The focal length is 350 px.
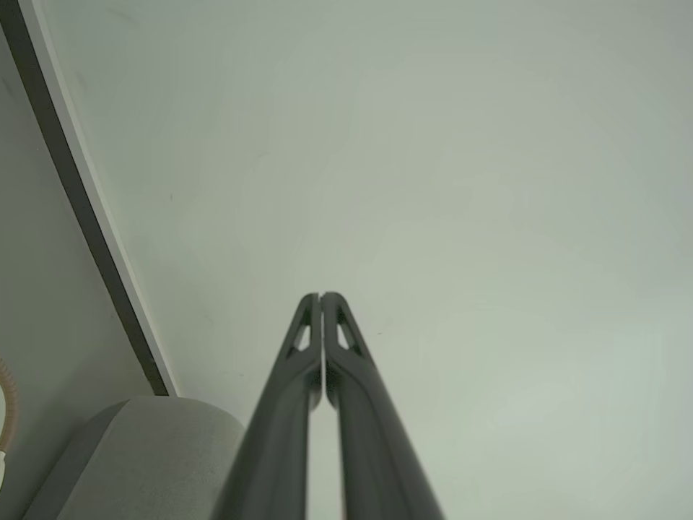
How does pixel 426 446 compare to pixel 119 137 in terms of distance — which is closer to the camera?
pixel 119 137

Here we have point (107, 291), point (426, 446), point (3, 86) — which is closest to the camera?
point (3, 86)

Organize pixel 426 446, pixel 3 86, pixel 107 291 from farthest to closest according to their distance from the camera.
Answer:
pixel 426 446 → pixel 107 291 → pixel 3 86

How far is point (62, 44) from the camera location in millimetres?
507

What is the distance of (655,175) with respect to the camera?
0.649 metres

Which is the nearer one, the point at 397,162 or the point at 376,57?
the point at 376,57

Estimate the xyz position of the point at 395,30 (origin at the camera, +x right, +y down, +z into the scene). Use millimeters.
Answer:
(70, -333, 528)

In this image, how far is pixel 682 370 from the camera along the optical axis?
0.884m

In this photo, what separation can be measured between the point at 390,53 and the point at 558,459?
1203 millimetres

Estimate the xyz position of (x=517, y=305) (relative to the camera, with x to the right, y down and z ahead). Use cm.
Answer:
(36.6, 9.7, 78.7)

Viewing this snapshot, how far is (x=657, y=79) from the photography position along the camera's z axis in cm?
57.2

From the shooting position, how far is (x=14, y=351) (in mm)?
499

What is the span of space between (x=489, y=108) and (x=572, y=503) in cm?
137.0

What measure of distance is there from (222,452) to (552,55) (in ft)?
2.728

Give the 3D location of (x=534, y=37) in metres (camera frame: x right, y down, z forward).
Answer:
(0.274, -0.325, 0.541)

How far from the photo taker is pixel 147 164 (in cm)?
60.8

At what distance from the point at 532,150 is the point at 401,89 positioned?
247mm

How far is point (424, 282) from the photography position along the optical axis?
75.2 centimetres

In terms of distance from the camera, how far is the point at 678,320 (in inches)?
31.76

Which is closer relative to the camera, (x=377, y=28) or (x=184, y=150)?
(x=377, y=28)

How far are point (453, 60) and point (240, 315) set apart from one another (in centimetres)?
63.0

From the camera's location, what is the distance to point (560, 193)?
0.664 meters

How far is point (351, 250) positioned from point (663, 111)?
0.556 metres
